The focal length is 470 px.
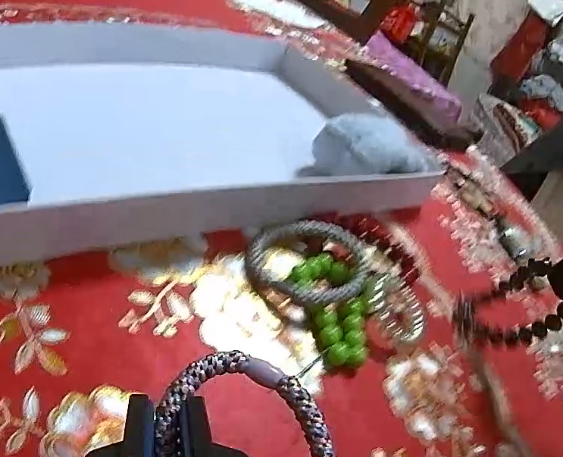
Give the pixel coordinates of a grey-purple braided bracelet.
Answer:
(294, 401)

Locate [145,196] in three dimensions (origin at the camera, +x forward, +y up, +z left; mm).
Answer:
(182, 13, 54)

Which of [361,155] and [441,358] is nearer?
[441,358]

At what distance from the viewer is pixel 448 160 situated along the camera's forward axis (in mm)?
476

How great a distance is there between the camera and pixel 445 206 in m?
0.381

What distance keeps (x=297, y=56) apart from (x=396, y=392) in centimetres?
33.4

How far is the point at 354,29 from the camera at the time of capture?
877mm

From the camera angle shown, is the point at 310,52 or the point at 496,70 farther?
the point at 496,70

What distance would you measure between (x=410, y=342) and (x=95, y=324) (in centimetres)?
15.5

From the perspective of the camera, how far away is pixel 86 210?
0.170 meters

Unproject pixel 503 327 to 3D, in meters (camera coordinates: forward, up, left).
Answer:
(0.286, -0.059, -0.153)

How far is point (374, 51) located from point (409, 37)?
1.047m

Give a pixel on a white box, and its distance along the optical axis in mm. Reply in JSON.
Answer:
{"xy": [169, 223], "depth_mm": 206}

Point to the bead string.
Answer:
(517, 335)

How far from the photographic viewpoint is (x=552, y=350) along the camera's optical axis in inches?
11.74

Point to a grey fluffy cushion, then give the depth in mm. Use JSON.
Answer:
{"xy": [366, 147], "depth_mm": 283}

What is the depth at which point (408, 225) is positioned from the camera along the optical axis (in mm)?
325

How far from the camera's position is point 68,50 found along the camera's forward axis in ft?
1.032

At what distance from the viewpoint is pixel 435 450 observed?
0.188 metres

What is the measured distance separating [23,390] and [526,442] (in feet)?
0.828

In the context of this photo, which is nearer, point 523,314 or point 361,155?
point 361,155
